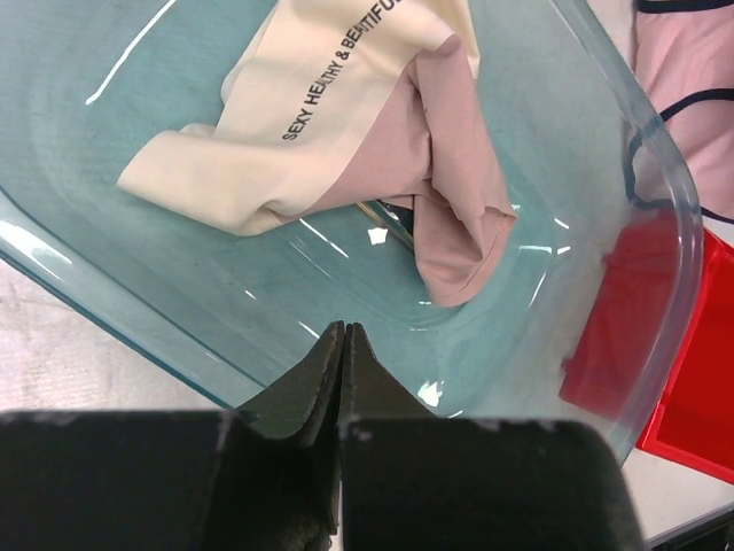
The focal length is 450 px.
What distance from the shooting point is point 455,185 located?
22.8 centimetres

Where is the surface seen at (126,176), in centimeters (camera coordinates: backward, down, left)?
(-18.0, -4.2, 9.6)

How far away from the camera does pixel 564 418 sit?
354mm

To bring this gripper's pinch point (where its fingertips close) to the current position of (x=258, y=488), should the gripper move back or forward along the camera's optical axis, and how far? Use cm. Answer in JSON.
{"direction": "back", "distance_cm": 10.7}

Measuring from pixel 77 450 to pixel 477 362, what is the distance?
302 millimetres

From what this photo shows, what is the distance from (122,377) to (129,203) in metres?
0.087

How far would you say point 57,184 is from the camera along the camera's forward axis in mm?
207

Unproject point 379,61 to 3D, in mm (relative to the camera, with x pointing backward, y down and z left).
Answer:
(-231, -113, -7)

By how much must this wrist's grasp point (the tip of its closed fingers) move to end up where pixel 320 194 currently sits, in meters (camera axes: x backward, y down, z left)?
(-0.044, -0.054, 0.014)

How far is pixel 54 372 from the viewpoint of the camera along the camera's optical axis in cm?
21.5

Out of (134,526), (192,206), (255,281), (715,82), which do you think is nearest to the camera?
(134,526)

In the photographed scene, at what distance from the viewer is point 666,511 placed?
1.376 ft

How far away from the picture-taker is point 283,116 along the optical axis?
0.689 ft

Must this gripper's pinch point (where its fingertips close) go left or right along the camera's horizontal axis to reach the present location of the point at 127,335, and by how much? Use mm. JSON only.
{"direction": "left", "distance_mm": 69}

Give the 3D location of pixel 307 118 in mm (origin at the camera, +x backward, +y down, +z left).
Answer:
(-208, -75, 26)

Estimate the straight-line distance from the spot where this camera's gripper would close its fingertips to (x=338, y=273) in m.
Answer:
0.119

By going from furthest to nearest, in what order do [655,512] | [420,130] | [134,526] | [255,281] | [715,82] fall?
[655,512]
[715,82]
[255,281]
[420,130]
[134,526]

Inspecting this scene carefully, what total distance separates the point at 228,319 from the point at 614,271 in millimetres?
281

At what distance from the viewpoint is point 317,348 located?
118mm

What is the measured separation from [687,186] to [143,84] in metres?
0.307

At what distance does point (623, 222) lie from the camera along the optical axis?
31.9 cm

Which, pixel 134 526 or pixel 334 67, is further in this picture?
pixel 334 67

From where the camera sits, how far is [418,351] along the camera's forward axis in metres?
0.293

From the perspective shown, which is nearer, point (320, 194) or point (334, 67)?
point (320, 194)

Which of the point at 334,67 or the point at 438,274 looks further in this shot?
the point at 438,274

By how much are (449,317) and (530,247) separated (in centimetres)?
8.2

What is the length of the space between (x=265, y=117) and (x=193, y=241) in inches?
2.91
